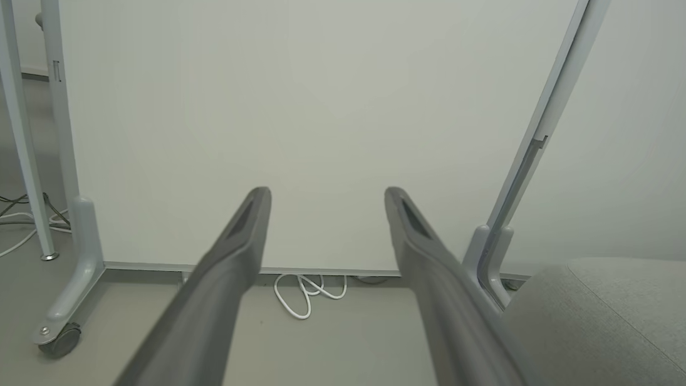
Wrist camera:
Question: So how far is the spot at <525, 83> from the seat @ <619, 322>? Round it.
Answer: 49 cm

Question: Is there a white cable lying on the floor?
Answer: Yes, there is.

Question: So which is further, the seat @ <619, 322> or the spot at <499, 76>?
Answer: the spot at <499, 76>

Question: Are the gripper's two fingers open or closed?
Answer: Open

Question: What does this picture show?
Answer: Two grey gripper fingers point towards a large white board on a wheeled frame, with white cable on the floor behind it and a grey upholstered piece of furniture at the right.

